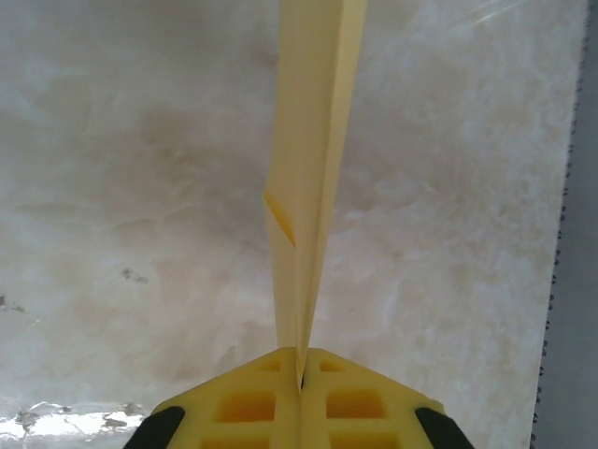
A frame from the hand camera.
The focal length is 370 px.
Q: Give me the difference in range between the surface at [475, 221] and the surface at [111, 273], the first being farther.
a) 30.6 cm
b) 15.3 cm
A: b
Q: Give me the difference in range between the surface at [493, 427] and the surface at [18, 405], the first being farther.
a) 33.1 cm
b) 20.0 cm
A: b
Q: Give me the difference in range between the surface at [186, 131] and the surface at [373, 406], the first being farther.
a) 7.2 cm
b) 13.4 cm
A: b
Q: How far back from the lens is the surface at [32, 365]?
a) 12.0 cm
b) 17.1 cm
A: b
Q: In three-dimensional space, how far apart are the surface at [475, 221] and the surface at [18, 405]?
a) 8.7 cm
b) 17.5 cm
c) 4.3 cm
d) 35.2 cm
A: d
